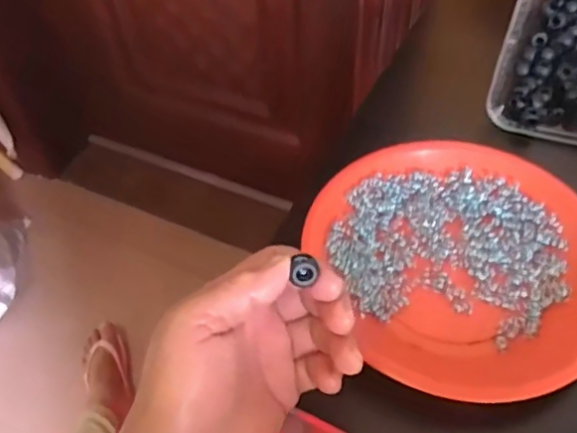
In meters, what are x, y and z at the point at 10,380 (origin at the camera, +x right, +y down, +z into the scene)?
(-0.676, 0.400, 1.321)

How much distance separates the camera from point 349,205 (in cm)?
40.4

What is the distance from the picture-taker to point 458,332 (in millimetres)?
356

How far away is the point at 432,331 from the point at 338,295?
12.0 cm

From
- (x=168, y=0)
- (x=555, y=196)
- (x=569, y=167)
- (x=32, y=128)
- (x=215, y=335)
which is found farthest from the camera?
(x=32, y=128)

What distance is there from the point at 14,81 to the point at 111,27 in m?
0.305

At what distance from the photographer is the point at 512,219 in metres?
0.400

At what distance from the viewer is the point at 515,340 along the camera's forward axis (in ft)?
1.146

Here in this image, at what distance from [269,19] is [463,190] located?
0.685 metres

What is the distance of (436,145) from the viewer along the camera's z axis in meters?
0.422

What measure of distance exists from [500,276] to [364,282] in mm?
90

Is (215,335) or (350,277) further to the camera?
(350,277)

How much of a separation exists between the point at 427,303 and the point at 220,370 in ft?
0.588

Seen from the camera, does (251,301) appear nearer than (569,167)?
Yes

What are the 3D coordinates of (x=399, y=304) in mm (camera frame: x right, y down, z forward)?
(73, 58, 366)

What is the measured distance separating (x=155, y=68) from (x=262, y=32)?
0.923 ft

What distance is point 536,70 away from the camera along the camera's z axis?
477mm

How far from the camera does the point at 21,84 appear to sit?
1.264 meters

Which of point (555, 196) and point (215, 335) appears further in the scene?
point (555, 196)

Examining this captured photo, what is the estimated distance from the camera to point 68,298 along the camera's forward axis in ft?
4.593

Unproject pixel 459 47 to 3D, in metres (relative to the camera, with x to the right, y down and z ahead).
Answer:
(0.199, -0.197, 0.651)

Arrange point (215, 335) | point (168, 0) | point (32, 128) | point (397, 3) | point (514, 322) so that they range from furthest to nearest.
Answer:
1. point (32, 128)
2. point (168, 0)
3. point (397, 3)
4. point (514, 322)
5. point (215, 335)

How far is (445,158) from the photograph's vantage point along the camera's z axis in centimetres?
42.2
